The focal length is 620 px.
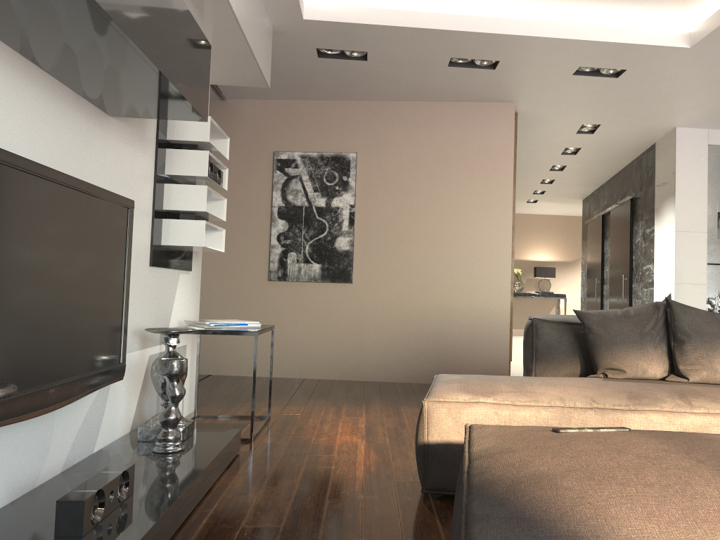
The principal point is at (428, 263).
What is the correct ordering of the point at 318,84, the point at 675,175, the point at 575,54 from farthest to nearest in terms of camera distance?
the point at 675,175 → the point at 318,84 → the point at 575,54

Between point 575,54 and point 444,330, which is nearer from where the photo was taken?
point 575,54

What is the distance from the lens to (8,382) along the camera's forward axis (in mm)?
1191

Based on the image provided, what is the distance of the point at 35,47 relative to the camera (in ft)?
5.86

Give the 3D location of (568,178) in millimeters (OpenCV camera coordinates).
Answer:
(2012, -1226, 8856)

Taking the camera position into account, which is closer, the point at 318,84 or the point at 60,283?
the point at 60,283

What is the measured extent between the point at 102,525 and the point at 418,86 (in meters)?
4.16

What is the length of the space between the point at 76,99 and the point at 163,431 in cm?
131

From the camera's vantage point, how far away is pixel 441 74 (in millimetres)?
4852

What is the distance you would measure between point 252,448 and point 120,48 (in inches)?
77.3

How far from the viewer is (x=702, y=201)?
6.09 metres

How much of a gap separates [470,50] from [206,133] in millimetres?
2025

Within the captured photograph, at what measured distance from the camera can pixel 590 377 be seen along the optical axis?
2795 millimetres

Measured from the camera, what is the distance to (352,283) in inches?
216

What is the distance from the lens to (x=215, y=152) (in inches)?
135

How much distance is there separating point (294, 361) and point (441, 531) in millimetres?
3668

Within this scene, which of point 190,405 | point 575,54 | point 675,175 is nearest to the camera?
point 190,405

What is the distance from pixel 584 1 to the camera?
13.0 ft

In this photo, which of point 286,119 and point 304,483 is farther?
point 286,119

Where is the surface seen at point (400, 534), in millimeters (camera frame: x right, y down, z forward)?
(-90, 876, 2001)

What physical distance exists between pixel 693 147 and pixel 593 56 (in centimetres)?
226

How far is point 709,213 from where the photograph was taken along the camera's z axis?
6.10 metres

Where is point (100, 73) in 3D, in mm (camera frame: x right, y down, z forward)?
(-1055, -613, 1992)
